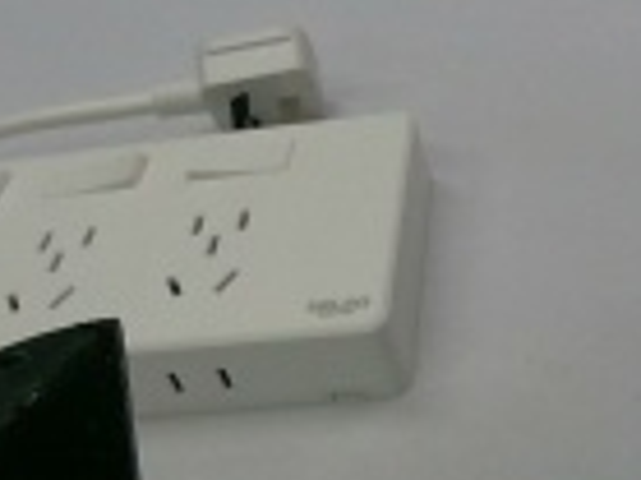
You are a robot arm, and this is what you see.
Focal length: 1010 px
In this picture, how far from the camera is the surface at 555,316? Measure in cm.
24.9

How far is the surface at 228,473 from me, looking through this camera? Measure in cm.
24.1

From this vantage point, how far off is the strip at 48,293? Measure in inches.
10.6

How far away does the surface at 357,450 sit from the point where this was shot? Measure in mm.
235

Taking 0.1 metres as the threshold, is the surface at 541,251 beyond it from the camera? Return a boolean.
true

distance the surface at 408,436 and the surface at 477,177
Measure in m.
0.096

